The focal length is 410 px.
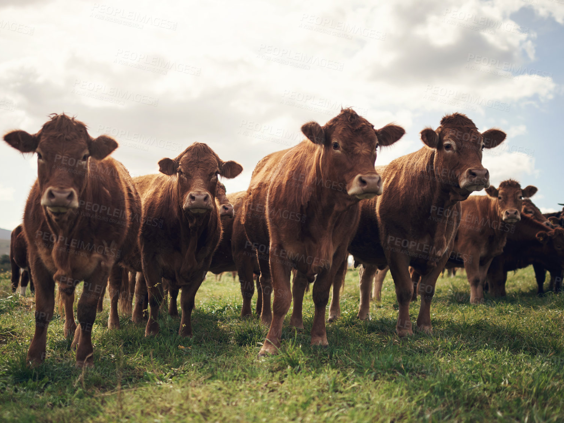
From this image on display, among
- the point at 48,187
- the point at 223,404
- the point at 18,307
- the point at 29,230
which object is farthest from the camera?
the point at 18,307

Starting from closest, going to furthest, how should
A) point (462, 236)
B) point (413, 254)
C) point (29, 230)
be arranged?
point (29, 230), point (413, 254), point (462, 236)

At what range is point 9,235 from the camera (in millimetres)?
11220

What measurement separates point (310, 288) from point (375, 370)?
9.12 meters

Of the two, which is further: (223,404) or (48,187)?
(48,187)

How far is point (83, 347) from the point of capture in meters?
4.50

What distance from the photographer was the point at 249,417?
3.01m

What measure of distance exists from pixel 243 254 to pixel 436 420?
494cm

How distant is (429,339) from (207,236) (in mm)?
3481

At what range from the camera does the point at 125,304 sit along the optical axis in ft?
25.9

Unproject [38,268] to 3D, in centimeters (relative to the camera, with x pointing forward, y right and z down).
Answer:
(463, -281, 65)

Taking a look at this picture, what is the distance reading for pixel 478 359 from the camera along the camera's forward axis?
453 cm

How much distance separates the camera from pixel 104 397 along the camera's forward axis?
363cm

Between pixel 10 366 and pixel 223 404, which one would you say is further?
pixel 10 366

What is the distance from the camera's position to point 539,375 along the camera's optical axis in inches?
154

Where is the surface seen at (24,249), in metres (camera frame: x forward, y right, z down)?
(9.92, -6.38, 0.95)

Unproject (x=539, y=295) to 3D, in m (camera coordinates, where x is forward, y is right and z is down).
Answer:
(10.25, 6.34, 2.08)

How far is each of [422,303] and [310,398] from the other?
12.0 ft

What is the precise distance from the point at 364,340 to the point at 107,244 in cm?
349

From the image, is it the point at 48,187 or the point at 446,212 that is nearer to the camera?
the point at 48,187

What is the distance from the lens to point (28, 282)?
11.0 metres

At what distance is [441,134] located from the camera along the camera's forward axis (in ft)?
20.9

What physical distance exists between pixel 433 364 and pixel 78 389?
345 cm
